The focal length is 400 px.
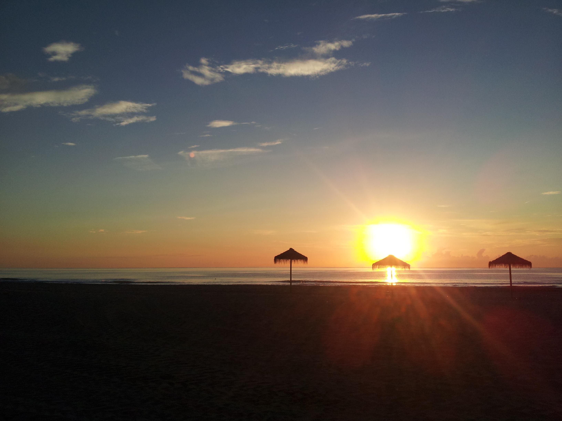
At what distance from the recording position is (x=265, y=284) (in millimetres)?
37062

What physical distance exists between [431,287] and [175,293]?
2203cm

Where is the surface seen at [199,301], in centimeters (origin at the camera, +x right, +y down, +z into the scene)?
(-379, 420, 1834)

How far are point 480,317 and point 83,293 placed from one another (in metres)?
21.1

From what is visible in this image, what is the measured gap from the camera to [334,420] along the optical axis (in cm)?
526

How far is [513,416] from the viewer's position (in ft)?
17.4

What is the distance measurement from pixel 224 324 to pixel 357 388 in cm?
679

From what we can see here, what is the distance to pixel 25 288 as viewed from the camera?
97.6ft

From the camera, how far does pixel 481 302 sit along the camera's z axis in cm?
1970

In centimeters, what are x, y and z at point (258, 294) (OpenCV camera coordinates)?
(-129, 477, 2256)

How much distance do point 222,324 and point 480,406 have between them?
850 cm

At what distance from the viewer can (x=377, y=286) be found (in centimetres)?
3394

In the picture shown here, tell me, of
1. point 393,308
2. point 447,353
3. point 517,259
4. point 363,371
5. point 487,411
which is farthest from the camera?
point 517,259

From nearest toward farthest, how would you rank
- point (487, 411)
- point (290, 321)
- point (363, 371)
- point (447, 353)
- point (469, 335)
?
point (487, 411)
point (363, 371)
point (447, 353)
point (469, 335)
point (290, 321)

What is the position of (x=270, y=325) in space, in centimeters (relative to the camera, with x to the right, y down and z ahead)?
(-32, 365, 1252)

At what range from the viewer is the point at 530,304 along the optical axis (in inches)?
733

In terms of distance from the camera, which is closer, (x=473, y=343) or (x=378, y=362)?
(x=378, y=362)

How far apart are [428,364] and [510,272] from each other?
1881 cm

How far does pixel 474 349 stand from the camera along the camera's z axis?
9500 millimetres

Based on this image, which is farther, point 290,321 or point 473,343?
point 290,321

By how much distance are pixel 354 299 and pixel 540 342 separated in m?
9.75

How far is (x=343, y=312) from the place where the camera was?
48.5 feet

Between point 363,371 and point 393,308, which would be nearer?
point 363,371
